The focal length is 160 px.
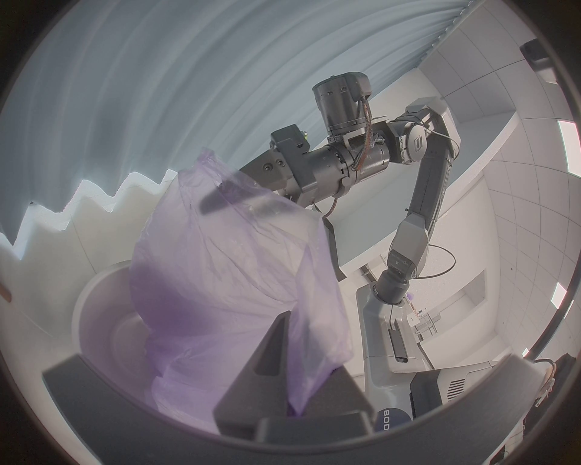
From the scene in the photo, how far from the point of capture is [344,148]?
154 mm

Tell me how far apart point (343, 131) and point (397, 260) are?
0.32 m

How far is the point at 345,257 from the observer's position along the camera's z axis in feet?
4.62

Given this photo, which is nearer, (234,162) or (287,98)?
(287,98)

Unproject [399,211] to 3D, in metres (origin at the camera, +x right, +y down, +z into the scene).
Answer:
(1.004, -0.196, 1.251)

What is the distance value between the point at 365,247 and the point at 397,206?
56.0 cm

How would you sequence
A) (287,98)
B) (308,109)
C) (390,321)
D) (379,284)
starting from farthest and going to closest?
(308,109) → (287,98) → (379,284) → (390,321)

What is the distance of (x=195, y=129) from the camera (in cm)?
50.6

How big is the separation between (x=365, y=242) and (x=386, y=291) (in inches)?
42.65

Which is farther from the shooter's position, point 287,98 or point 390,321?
point 287,98

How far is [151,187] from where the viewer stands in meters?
0.51

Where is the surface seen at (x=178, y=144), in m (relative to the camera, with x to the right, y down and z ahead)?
(-0.393, -0.311, 0.431)

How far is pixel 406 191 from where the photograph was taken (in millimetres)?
1398

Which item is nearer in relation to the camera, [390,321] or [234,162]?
[390,321]

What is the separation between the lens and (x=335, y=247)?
1.68 m

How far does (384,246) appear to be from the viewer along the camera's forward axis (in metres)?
1.19

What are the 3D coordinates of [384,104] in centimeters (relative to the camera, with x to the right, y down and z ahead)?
(127.7, -173.0, 153.6)

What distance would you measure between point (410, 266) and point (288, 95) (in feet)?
2.85

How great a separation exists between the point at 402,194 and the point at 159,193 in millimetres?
1977

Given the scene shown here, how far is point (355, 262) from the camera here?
1.29 metres

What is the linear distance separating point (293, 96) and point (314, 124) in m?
0.60

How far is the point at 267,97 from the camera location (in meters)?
0.59

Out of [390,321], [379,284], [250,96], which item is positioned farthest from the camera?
[250,96]
